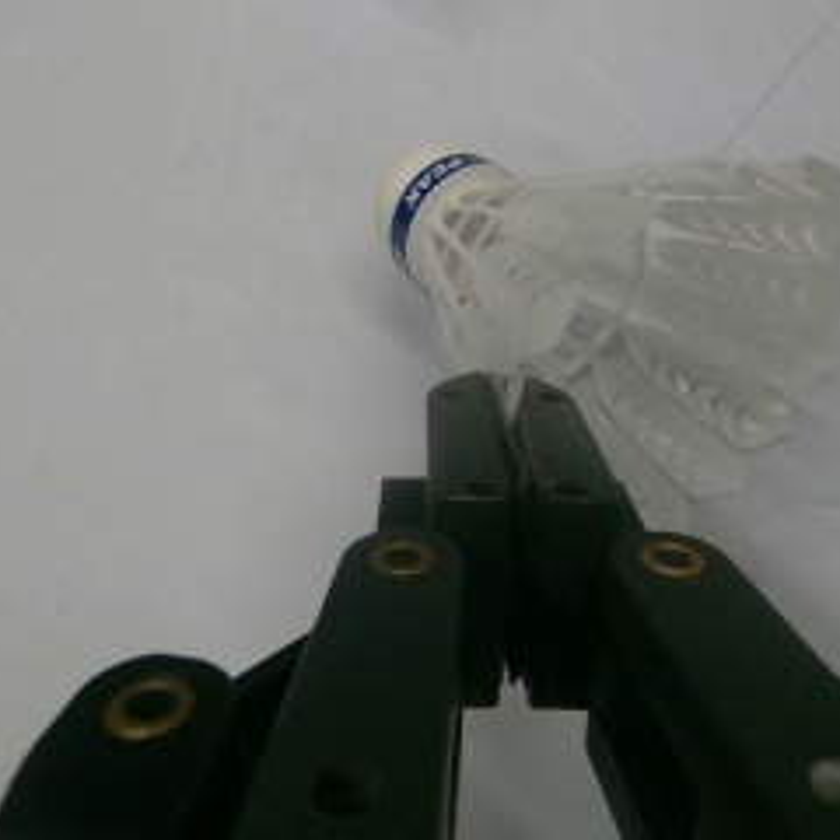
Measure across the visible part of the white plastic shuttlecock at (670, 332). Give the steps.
Real span ≈ 5.9 cm
Opposite edges: (443, 328), (828, 336)
Apparent span = √((828 - 443)² + (336 - 328)²) = 385 px
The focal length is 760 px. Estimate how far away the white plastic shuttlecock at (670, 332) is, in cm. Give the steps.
Depth = focal length · real span / apparent span = 760 · 5.9 / 385 = 11.6 cm
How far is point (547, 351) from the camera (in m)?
0.109
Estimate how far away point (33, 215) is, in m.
0.187
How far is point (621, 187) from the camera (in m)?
0.119
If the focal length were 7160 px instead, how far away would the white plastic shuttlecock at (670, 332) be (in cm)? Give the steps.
Depth = focal length · real span / apparent span = 7160 · 5.9 / 385 = 109.7 cm
